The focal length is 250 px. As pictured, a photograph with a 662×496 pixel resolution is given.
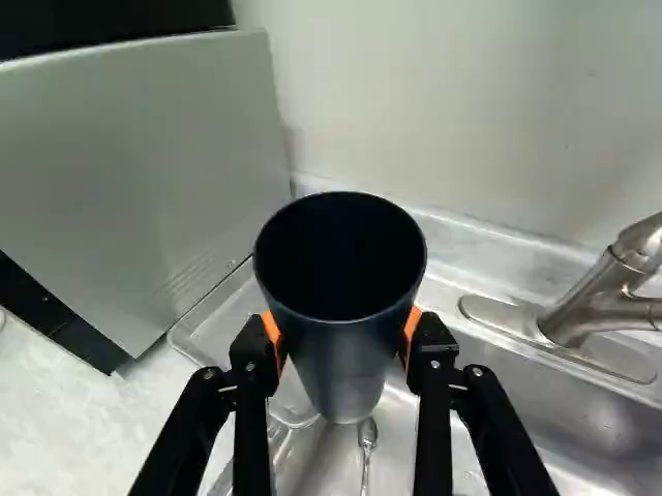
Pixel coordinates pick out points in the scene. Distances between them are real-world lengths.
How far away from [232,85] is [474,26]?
289 mm

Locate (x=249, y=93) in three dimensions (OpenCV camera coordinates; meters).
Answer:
(-0.119, -0.215, 0.318)

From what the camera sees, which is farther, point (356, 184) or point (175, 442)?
point (356, 184)

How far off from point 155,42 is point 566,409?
0.672 metres

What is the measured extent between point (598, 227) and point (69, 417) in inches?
28.45

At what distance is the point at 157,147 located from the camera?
0.800 feet

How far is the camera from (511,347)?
1.144 feet

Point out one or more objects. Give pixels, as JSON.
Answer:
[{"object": "dark cup", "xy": [341, 366]}]

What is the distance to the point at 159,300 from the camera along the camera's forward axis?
0.994 ft

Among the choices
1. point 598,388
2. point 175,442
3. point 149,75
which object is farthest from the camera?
point 598,388

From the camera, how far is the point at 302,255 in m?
0.151

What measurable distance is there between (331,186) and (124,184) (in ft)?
1.059

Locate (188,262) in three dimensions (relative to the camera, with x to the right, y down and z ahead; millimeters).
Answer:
(-201, 6, 324)

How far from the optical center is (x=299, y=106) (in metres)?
0.427

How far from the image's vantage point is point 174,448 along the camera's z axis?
8.7cm

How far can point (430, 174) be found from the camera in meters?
0.399

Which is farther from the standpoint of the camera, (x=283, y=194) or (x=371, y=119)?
(x=283, y=194)

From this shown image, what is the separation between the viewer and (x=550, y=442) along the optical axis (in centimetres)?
40.6
